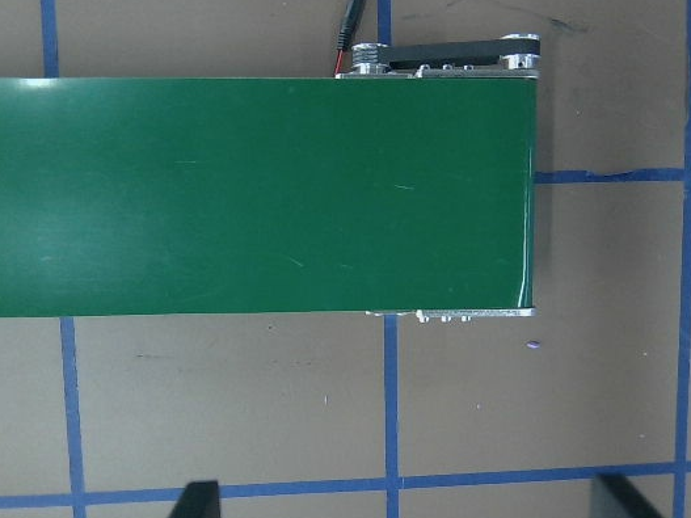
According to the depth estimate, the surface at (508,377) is 48 centimetres from the camera.
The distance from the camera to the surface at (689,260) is 48 centimetres.
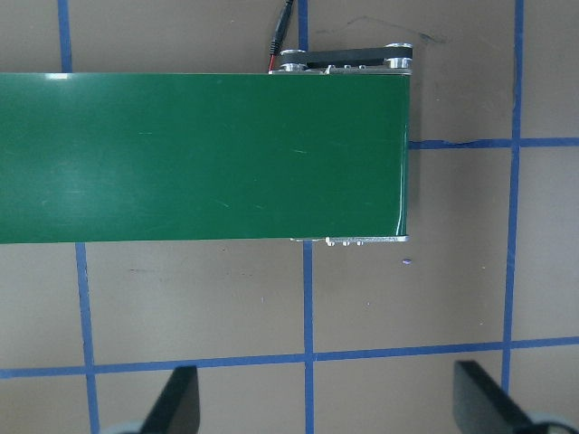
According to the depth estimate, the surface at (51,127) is 37 centimetres from the camera.
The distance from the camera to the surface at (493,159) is 47 centimetres.
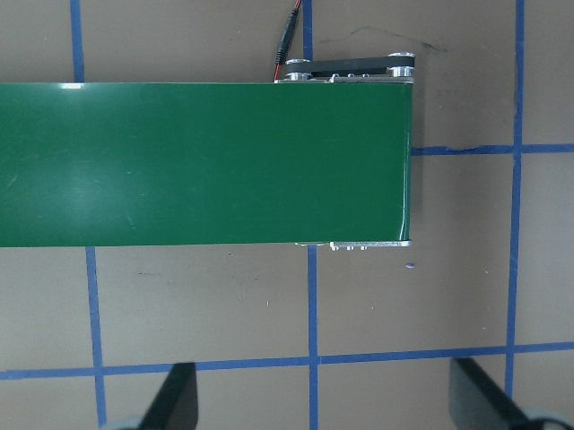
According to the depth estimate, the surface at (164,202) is 39 centimetres from the camera.
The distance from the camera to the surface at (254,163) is 39 centimetres.
